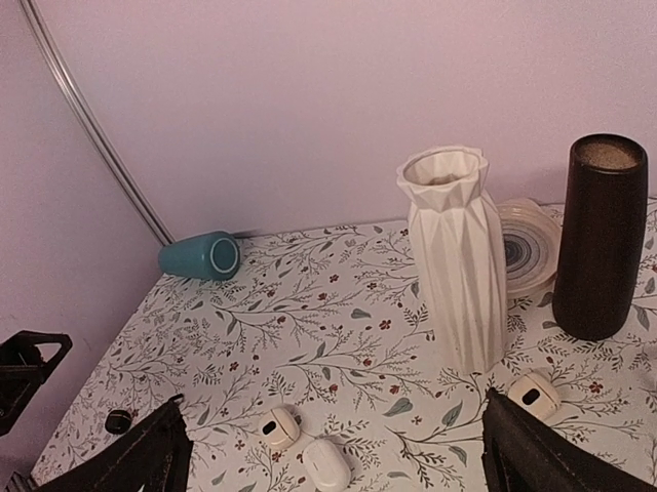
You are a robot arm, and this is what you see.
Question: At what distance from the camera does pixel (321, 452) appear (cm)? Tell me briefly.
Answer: Maybe 31.9 centimeters.

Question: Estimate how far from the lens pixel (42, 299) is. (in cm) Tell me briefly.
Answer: The camera is 58.7 centimeters from pixel (42, 299).

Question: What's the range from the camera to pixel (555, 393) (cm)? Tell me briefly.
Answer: Its depth is about 27.0 centimeters.

